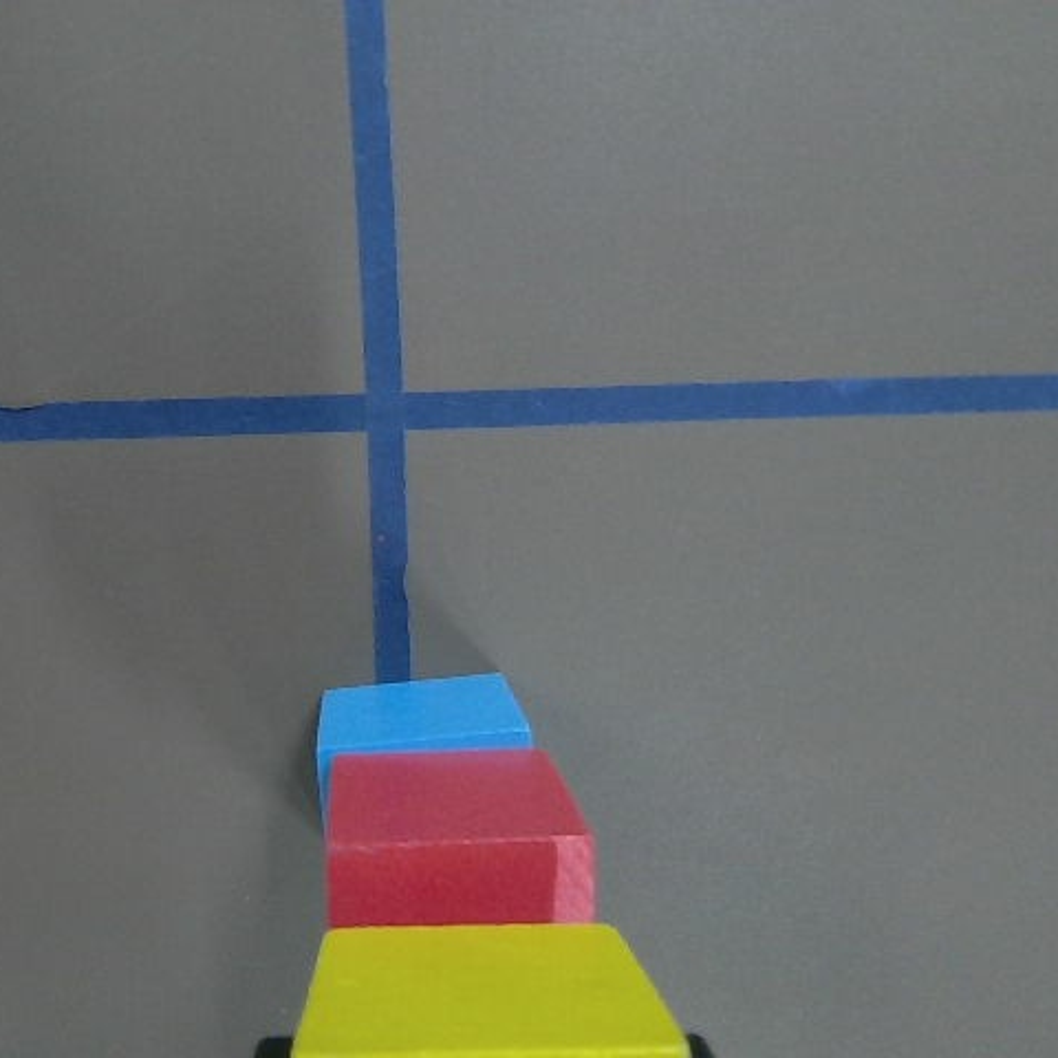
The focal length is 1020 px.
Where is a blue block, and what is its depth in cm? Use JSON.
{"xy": [463, 710], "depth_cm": 25.4}
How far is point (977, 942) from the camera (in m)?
0.301
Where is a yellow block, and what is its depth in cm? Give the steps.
Location: (404, 990)
Opposite edges: (311, 990), (655, 990)
Span in the image = 655 - 311 = 344 px
True span ≈ 5.0 cm
Distance from the camera = focal length * true span / span in the image = 1020 * 5.0 / 344 = 14.8 cm
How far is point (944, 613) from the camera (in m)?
0.288
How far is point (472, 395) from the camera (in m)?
0.274
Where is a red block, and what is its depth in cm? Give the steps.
Location: (468, 836)
Opposite edges: (327, 840), (589, 835)
Span in the image = sqrt((589 - 327)^2 + (840 - 835)^2) = 262 px
True span ≈ 4.9 cm
Distance from the camera = focal length * true span / span in the image = 1020 * 4.9 / 262 = 19.1 cm
